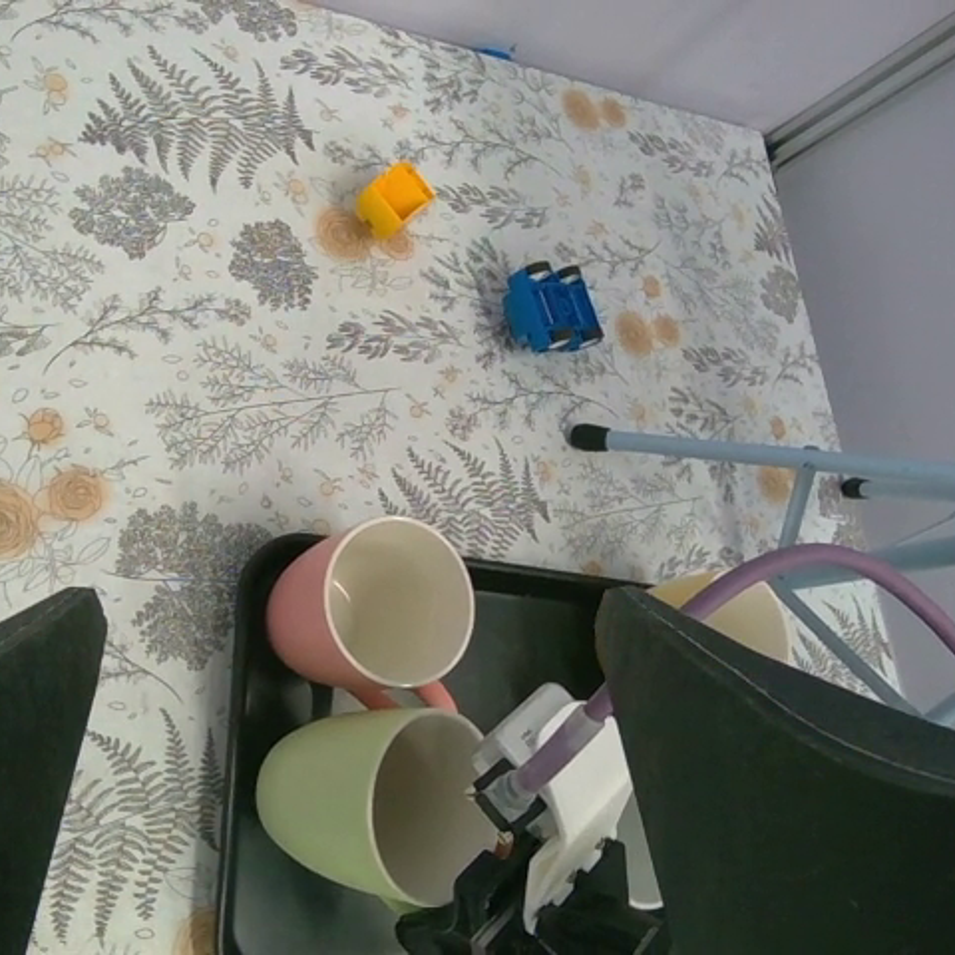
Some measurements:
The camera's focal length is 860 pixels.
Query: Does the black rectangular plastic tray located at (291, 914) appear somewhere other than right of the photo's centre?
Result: Yes.
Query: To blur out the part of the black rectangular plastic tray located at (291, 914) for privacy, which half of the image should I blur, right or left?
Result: Left.
